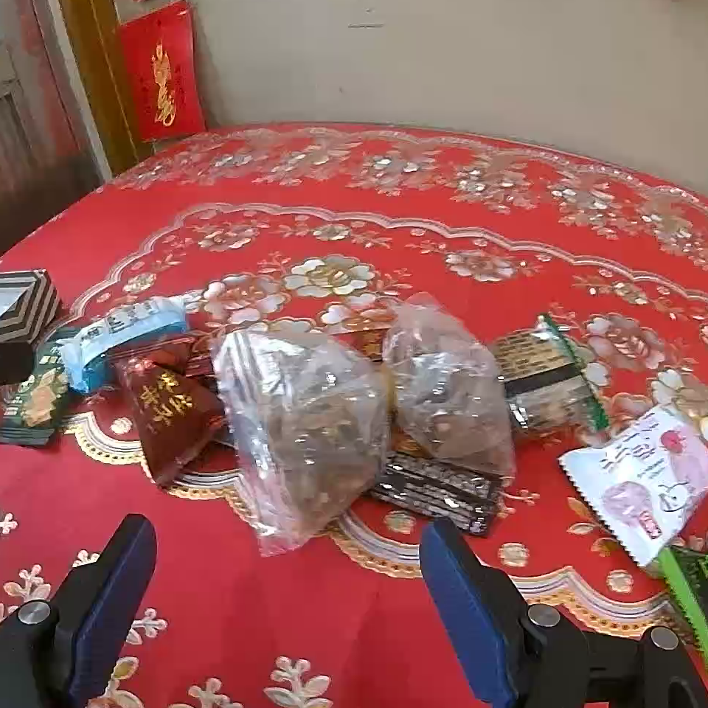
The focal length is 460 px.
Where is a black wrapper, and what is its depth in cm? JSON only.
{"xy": [439, 488], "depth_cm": 17.3}
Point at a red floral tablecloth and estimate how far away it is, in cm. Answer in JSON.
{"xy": [292, 639], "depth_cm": 15.1}
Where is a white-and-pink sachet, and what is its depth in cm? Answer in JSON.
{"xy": [642, 477], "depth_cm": 14.7}
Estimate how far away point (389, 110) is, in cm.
52.8
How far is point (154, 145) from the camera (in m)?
0.747
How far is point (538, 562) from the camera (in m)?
0.152
